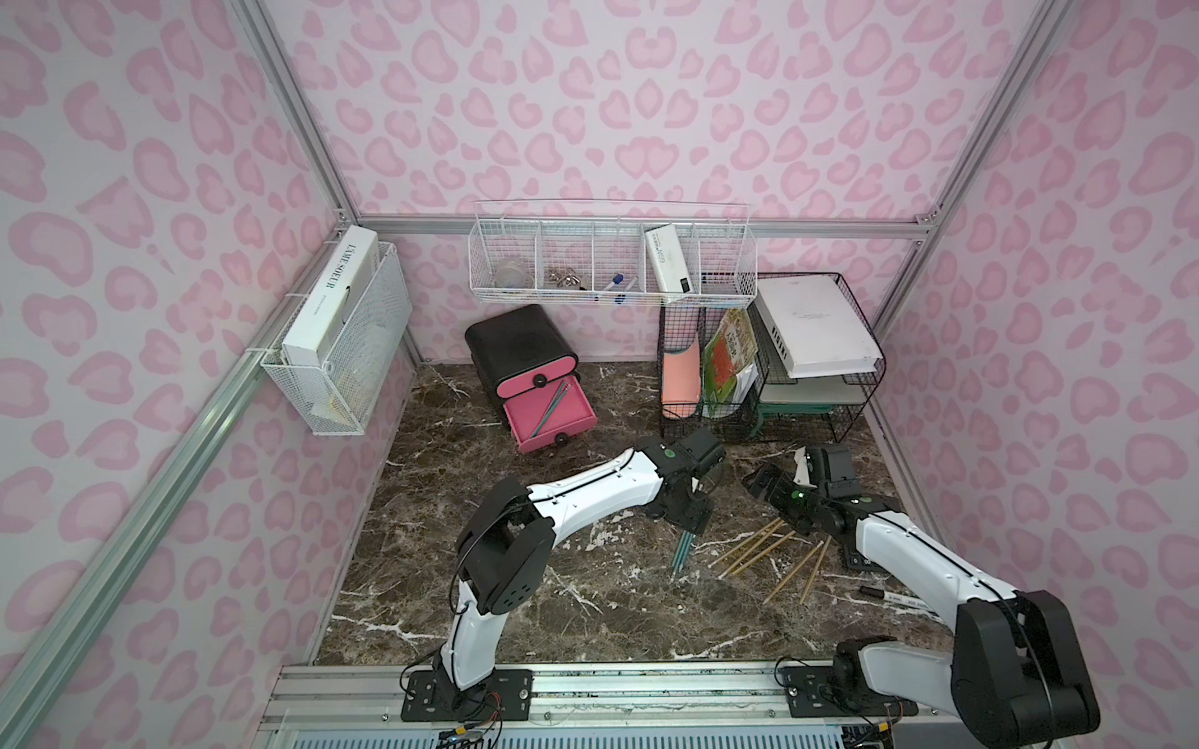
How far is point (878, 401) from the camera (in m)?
1.199
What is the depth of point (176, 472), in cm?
56.8
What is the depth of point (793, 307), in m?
0.993
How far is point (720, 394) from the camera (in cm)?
106.8
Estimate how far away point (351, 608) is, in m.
0.844
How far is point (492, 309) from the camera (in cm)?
115.6
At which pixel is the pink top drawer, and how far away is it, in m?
(565, 366), 1.003 m
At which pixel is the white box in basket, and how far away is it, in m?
(666, 249), 0.927 m
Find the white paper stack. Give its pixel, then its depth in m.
(812, 324), 0.951 m
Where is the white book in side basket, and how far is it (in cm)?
(311, 339), 66.8 cm
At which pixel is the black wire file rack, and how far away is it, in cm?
(714, 366), 111.9 cm
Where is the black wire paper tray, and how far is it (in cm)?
(818, 350), 90.3 cm
